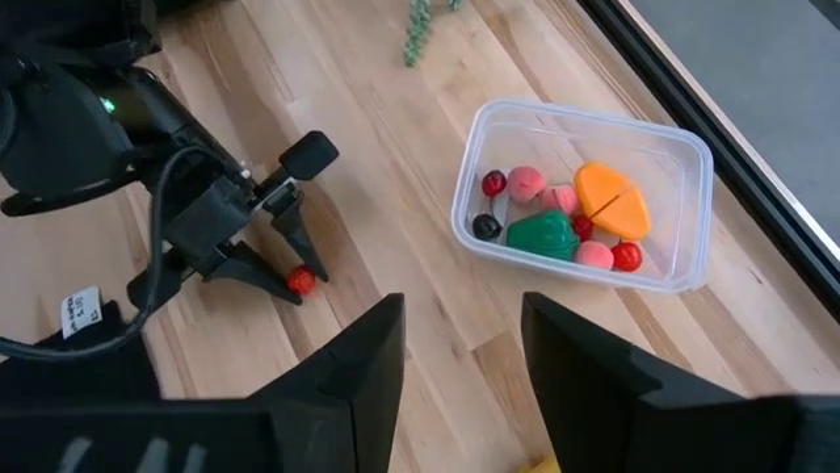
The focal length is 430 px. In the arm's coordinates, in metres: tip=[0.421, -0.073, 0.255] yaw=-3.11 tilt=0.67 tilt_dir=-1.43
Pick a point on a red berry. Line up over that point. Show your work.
Red berry: pixel (303, 277)
Where the gripper would land: (467, 354)
Gap right in the image: about -0.137 m
Gap up in the image: about 0.060 m
Image right, in the arm's axes = (cos(yaw), sin(yaw)) = (cos(-3.11), sin(-3.11)) = (-1.000, -0.032)
Image up, in the arm's axes = (-sin(yaw), cos(yaw)) = (0.032, -1.000)
Move = gap right * image right + gap up * image up = -0.137 * (-1.000, -0.032) + 0.060 * (0.032, -1.000) = (0.139, -0.056) m
New position = tip + move = (0.421, -0.073) + (0.139, -0.056) = (0.560, -0.129) m
Distance to move = sqrt(0.139^2 + (-0.056)^2) = 0.150 m
Lined up already (within 0.02 m)? 0.150 >= 0.02, so no
